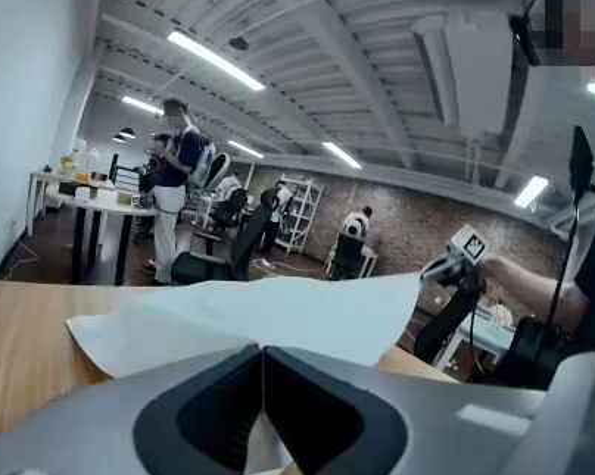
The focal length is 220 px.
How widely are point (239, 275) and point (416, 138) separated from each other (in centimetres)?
389.7

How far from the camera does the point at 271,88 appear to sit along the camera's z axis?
11.022 feet

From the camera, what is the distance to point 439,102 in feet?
6.594

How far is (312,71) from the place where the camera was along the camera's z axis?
2.707 m

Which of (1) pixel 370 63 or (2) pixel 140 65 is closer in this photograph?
(1) pixel 370 63

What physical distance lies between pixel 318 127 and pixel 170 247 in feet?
12.958

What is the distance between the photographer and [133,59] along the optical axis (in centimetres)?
271.6

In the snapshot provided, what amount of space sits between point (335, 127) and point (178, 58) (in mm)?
3213

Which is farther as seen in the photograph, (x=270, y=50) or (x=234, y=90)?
(x=234, y=90)

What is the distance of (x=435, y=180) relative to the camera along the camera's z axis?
13.789 feet

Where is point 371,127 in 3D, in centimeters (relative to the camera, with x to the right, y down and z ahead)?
(141.8, -202.8, 389.0)

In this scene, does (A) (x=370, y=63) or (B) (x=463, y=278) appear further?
(A) (x=370, y=63)

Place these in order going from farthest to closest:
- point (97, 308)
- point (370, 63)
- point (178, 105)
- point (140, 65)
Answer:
point (140, 65), point (370, 63), point (178, 105), point (97, 308)

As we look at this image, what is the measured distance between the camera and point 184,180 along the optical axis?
5.869ft

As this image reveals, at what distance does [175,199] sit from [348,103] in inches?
121.39

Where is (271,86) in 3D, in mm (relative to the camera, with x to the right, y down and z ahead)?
(-360, -2579, 3350)

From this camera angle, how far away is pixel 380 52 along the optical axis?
1979 mm

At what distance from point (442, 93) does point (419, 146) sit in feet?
7.123

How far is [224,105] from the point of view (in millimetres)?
4380

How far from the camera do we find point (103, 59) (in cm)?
236.1

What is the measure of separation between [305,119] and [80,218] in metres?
4.084

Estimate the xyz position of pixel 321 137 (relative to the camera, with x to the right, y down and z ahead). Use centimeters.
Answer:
(57.0, -217.9, 467.9)

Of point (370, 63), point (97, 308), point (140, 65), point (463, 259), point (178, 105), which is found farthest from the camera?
point (140, 65)
